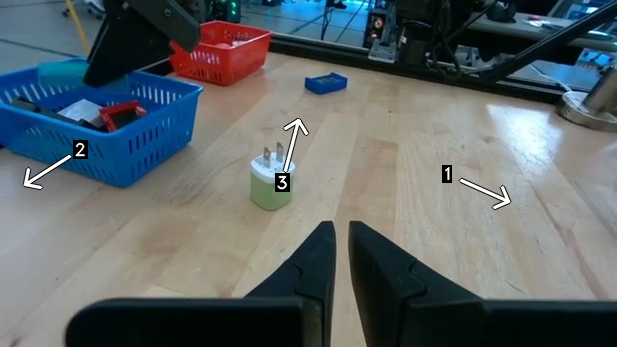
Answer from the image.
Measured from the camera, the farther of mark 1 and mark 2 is mark 1.
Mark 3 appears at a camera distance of 0.389 m.
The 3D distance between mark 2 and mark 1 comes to 0.413 m.
